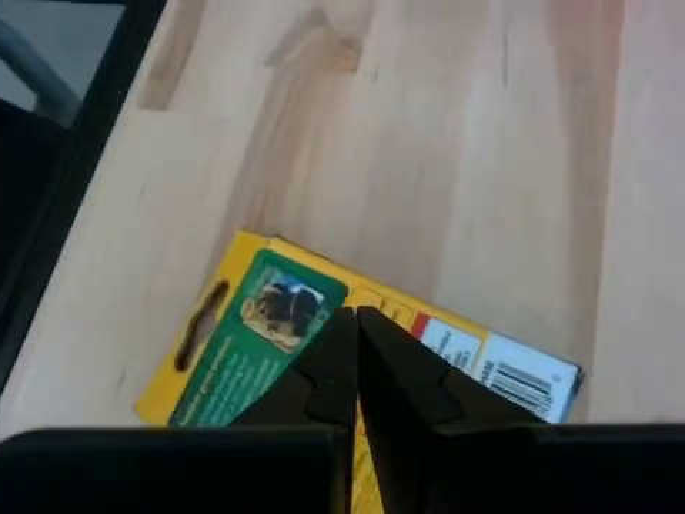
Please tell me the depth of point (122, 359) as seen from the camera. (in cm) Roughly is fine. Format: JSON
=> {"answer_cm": 16}
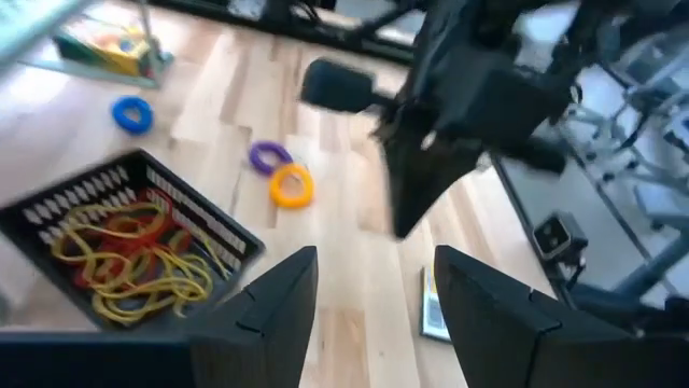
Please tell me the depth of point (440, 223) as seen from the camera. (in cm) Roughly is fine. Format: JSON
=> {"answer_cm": 42}
